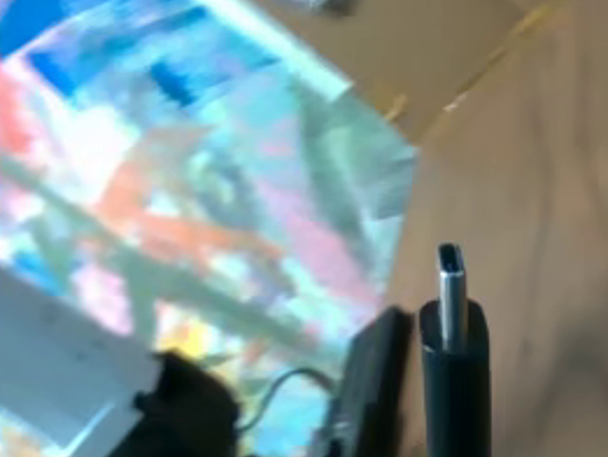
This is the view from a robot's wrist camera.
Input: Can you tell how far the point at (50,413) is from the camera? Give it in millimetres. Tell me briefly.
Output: Roughly 398 millimeters.
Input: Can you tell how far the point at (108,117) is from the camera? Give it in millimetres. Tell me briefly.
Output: Roughly 1040 millimeters.
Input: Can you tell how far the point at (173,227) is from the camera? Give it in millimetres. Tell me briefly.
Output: Roughly 1135 millimeters.
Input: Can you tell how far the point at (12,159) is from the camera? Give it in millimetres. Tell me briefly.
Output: Roughly 1121 millimeters.
